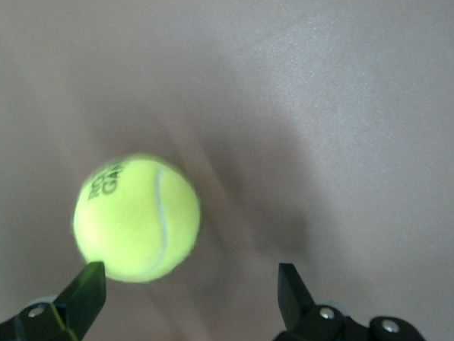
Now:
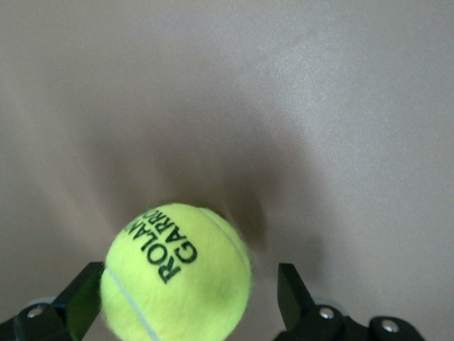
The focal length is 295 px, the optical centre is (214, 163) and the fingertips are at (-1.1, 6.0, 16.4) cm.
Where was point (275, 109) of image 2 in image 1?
[270, 85]
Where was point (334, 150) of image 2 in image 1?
[321, 121]
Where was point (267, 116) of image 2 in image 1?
[263, 92]
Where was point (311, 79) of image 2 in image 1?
[301, 59]
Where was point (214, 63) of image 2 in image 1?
[217, 45]
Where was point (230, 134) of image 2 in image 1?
[230, 108]
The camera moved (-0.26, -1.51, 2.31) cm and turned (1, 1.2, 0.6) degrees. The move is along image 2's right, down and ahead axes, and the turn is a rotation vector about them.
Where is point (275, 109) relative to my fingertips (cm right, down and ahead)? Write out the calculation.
Match in image 1: (270, 85)
Lens distortion: small
Without the rotation = (270, 85) rotated by (-1, -1.2, -0.6) degrees = (263, 90)
Parallax in y = 90 - 109 = -19 px
Pixels from centre = 90 - 163 = -73 px
Depth = (focal length × move down - pixels from centre × move ahead) / parallax = (295 × (-1.51) - (-73) × 2.31) / (-19) = (-445.45 - (-168.63)) / (-19) = -276.82 / (-19) = 14.6 cm
Right of the camera = (x - centre x) × depth / focal length = (275 - 214) × 14.6 / 295 = 3.0 cm
Down from the camera = (y - centre y) × depth / focal length = (109 - 163) × 14.6 / 295 = -2.7 cm
From the fingertips = (right, down, depth) - fingertips = (3.0, -2.7, 14.6) - (-1.1, 6.0, 16.4) = (4.1, -8.7, -1.8) cm
Between the fingers? no
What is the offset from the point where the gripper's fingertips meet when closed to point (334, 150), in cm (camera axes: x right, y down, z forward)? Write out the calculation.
Match in image 1: (321, 121)
Lens distortion: small
Without the rotation = (321, 121) rotated by (-1, -1.2, -0.6) degrees = (313, 125)
Parallax in y = 125 - 150 = -25 px
Pixels from centre = 125 - 163 = -38 px
Depth = (focal length × move down - pixels from centre × move ahead) / parallax = (295 × (-1.51) - (-38) × 2.31) / (-25) = (-445.45 - (-87.78)) / (-25) = -357.67 / (-25) = 14.3 cm
Right of the camera = (x - centre x) × depth / focal length = (334 - 214) × 14.3 / 295 = 5.8 cm
Down from the camera = (y - centre y) × depth / focal length = (150 - 163) × 14.3 / 295 = -0.6 cm
From the fingertips = (right, down, depth) - fingertips = (5.8, -0.6, 14.3) - (-1.1, 6.0, 16.4) = (6.9, -6.6, -2.1) cm
Between the fingers? no
